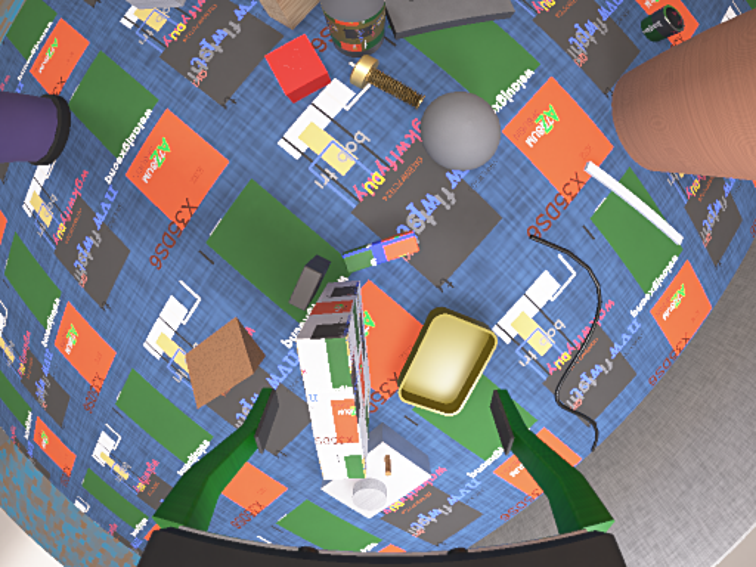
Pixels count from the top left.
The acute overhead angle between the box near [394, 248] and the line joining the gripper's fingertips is 18 deg.
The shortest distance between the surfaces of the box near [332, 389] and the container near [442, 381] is 27 mm.
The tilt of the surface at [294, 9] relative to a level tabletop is 90 deg.
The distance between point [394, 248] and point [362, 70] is 156 mm.
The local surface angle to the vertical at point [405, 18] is 90 deg.
